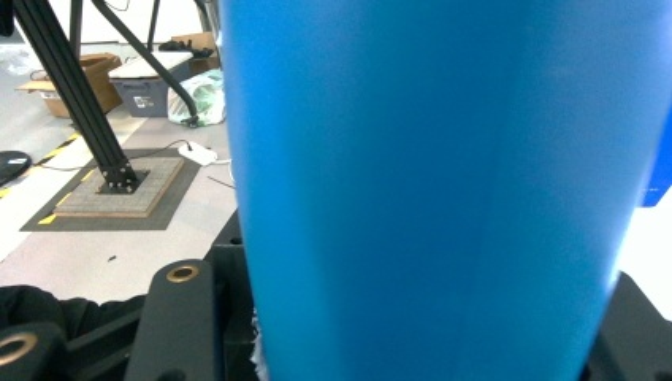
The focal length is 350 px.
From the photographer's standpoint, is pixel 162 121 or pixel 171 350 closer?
pixel 171 350

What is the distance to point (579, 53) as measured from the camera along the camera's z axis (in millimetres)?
40

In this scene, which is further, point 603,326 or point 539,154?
point 603,326

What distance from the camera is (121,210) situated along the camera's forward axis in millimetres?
1435

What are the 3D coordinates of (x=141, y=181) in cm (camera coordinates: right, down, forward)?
(-89.1, -4.4, 158.2)

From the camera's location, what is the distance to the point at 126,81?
201.1 centimetres

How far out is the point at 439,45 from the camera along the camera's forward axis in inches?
1.57

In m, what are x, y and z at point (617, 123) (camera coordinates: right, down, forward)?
(0.037, -0.009, 0.045)

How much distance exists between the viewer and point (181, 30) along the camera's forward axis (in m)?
2.876

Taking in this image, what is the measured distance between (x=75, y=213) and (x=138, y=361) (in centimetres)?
173.3

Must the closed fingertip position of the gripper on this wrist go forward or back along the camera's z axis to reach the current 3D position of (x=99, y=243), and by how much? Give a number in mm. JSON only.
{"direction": "forward", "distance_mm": 1197}

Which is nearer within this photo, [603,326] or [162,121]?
[603,326]

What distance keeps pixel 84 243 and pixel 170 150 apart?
653 millimetres

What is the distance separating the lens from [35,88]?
6.767 ft

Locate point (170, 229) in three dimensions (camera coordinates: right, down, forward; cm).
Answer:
(-65.0, 15.1, 135.7)

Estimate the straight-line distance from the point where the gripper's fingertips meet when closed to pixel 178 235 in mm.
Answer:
1374

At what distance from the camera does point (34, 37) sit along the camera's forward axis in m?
1.129

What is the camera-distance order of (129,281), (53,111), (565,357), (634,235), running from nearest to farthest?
(565,357) → (634,235) → (129,281) → (53,111)

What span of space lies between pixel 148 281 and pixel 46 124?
5.514ft

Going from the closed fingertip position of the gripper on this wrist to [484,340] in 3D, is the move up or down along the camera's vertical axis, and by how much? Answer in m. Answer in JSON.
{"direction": "down", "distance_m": 0.017}

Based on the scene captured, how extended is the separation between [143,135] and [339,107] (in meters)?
2.205

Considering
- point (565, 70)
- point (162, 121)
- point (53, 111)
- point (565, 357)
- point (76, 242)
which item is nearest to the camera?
point (565, 70)

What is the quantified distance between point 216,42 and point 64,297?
6.426ft

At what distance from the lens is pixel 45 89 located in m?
2.066

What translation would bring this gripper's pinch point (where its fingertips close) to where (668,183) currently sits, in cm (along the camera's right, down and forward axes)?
(35.2, -1.7, 25.8)

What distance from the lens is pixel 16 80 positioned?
269.0 cm
